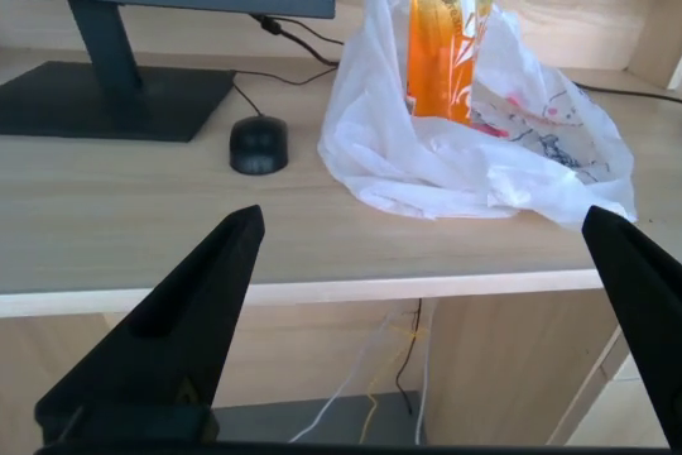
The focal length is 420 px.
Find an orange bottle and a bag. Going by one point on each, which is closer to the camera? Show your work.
Orange bottle: at (448, 20), depth: about 33.5 cm
Bag: at (538, 158), depth: about 26.4 cm
Compare the depths: 26.4 < 33.5
Closer: bag
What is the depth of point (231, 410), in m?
1.169
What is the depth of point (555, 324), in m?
0.486
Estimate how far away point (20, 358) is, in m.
0.678
